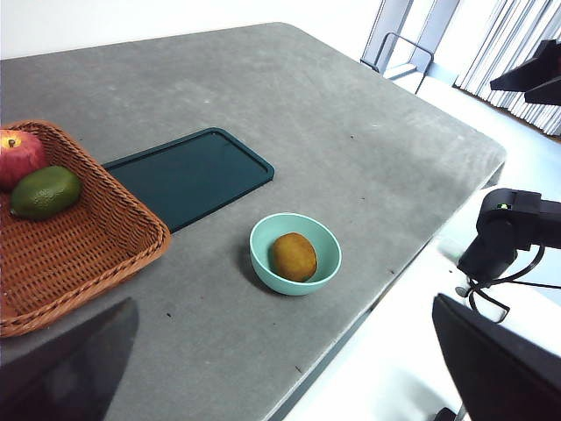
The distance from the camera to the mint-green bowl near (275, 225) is 546 millimetres.
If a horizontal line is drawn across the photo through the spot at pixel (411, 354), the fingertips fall above it.
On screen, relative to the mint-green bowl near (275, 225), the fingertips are lower.
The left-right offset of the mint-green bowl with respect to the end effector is 17 millimetres left.
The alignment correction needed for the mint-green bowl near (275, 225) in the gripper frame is 17 millimetres left and 139 millimetres down.
